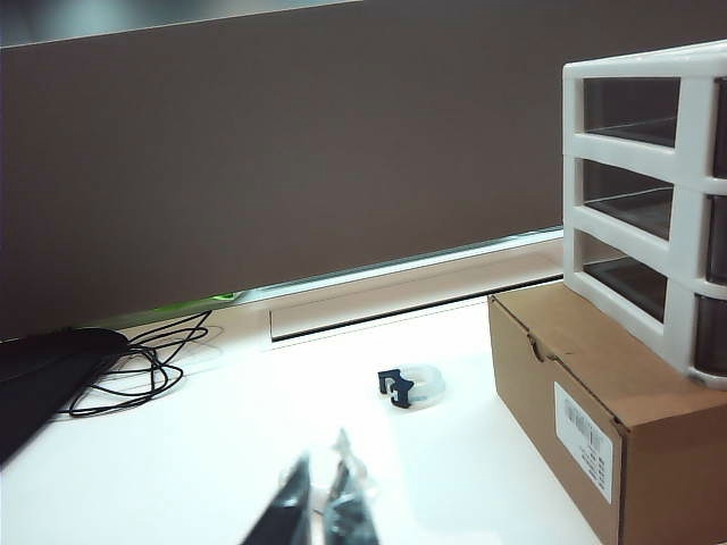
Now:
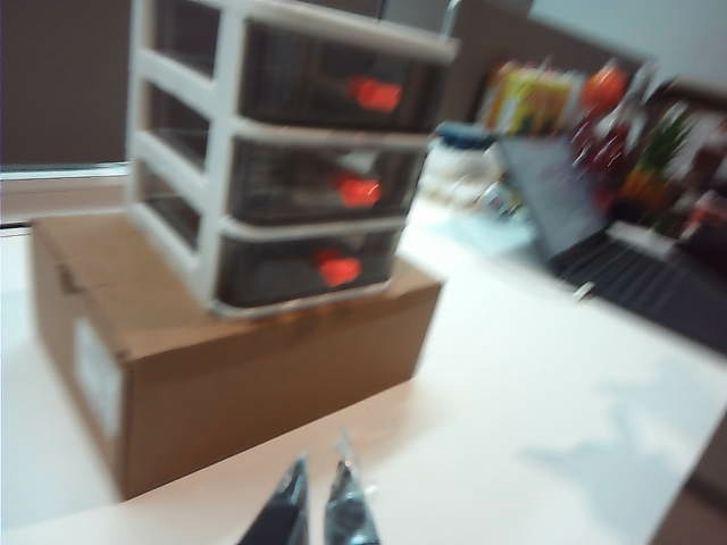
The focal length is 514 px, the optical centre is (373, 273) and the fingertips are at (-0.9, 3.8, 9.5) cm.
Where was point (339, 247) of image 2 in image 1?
out of view
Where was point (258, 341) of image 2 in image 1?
out of view
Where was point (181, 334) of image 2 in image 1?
[668, 402]
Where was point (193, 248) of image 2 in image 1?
[656, 312]
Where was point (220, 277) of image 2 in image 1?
[697, 341]
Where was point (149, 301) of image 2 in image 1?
[621, 367]
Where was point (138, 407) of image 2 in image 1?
[633, 474]
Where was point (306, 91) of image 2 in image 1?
out of view
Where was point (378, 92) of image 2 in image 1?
out of view
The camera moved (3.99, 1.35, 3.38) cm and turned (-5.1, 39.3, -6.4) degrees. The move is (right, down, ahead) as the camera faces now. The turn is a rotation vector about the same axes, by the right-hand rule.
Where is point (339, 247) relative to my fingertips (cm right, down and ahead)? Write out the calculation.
Same point in image 1: out of view, so can't triangulate
Depth by eye ≈ 32.4 cm
Right of the camera = (x - centre x) × depth / focal length = (339 - 373) × 32.4 / 514 = -2.1 cm
Down from the camera = (y - centre y) × depth / focal length = (247 - 273) × 32.4 / 514 = -1.6 cm
From the fingertips = (right, down, depth) - fingertips = (-2.1, -1.6, 32.4) - (-0.9, 3.8, 9.5) = (-1.2, -5.4, 22.9) cm
Between the fingers? no
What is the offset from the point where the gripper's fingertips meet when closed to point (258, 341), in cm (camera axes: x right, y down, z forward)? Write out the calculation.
Same point in image 1: out of view, so can't triangulate
Depth by eye ≈ 29.8 cm
Right of the camera = (x - centre x) × depth / focal length = (258 - 373) × 29.8 / 514 = -6.7 cm
Down from the camera = (y - centre y) × depth / focal length = (341 - 273) × 29.8 / 514 = 3.9 cm
From the fingertips = (right, down, depth) - fingertips = (-6.7, 3.9, 29.8) - (-0.9, 3.8, 9.5) = (-5.8, 0.1, 20.3) cm
Between the fingers? no
